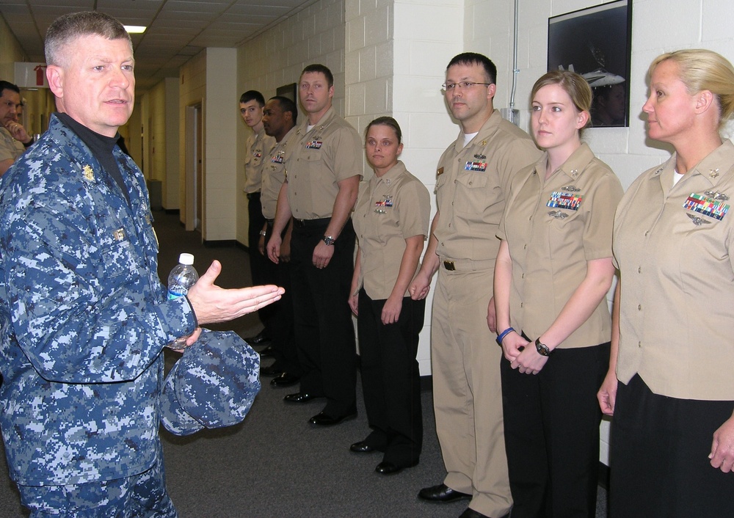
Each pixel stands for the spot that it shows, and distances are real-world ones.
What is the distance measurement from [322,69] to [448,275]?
1737 millimetres

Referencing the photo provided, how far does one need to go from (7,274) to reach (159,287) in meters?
0.34

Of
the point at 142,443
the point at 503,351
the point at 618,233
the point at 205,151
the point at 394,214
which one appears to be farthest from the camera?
the point at 205,151

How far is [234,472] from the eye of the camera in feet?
10.0

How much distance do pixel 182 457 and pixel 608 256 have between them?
7.33 feet

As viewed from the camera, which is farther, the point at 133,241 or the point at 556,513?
the point at 556,513

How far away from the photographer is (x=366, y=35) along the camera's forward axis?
4.11 metres

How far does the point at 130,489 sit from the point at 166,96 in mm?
13300

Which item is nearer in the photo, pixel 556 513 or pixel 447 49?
pixel 556 513

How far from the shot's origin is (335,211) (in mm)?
3611

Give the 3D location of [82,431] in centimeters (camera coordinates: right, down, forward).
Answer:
(-57, 35, 134)

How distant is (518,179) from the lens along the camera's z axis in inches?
93.0

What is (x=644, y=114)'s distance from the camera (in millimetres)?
2541

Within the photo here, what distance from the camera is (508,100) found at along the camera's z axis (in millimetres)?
3438

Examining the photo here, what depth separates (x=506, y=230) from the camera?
2.34 meters

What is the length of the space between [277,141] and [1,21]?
15.4 ft

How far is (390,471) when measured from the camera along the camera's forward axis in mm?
2994

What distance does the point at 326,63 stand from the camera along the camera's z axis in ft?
19.4

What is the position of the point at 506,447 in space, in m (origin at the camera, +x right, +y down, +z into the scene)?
(0.50, 0.68, 2.41)

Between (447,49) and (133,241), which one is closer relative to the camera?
(133,241)

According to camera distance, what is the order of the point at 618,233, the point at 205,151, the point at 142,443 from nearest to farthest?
the point at 142,443, the point at 618,233, the point at 205,151

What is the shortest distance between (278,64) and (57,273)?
6652 mm

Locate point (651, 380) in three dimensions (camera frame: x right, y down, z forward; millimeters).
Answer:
(759, 324, 1780)
